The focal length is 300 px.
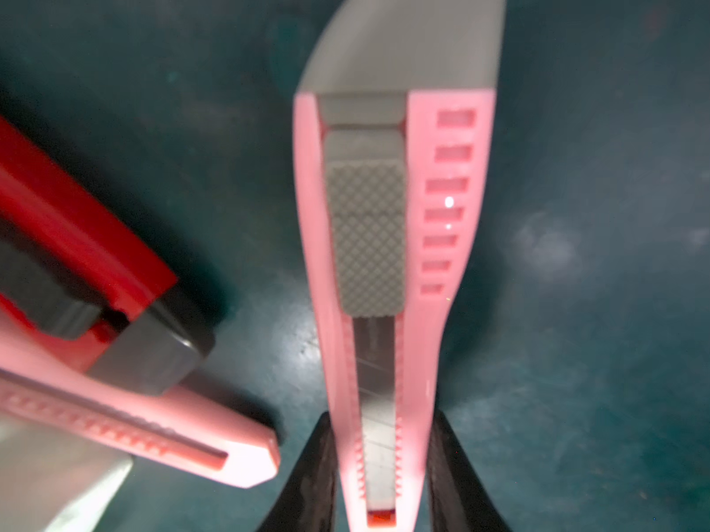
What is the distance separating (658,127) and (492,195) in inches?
1.35

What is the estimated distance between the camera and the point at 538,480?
108 millimetres

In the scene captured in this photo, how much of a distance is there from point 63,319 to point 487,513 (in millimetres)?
93

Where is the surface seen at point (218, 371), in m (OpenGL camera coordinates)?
(-0.043, -0.031, -0.098)

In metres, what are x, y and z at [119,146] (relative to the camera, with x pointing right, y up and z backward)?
(-0.053, 0.025, -0.071)

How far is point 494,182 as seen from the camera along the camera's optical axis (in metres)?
0.065

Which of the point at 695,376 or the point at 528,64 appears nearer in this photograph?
the point at 528,64

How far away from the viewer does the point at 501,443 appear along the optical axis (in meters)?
0.101

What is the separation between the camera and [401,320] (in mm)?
64

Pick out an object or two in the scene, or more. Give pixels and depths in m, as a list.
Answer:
- pink art knife [380, 276]: 0.057 m
- red knife [57, 217]: 0.064 m

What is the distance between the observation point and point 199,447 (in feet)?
0.326

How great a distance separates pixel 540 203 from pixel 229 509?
0.163 m

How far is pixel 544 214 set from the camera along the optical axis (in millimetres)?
67

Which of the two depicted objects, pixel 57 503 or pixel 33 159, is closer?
pixel 33 159

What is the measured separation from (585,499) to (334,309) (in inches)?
5.04

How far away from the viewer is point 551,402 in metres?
0.091

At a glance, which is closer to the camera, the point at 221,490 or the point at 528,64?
the point at 528,64

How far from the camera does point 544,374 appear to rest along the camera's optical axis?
0.087 m
